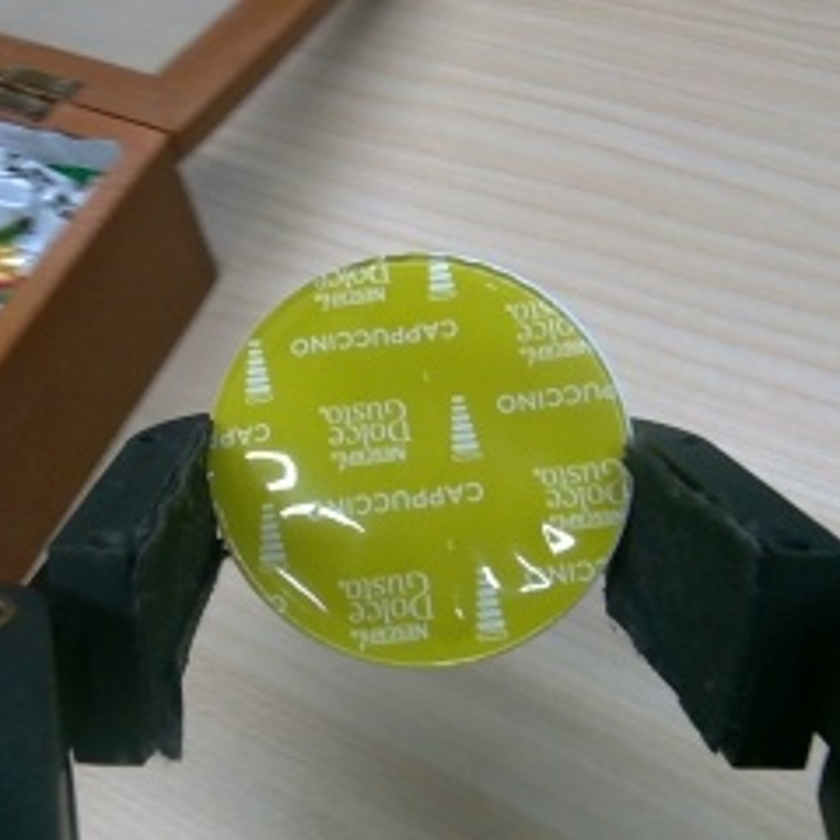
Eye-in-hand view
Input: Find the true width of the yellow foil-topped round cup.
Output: 4.9 cm
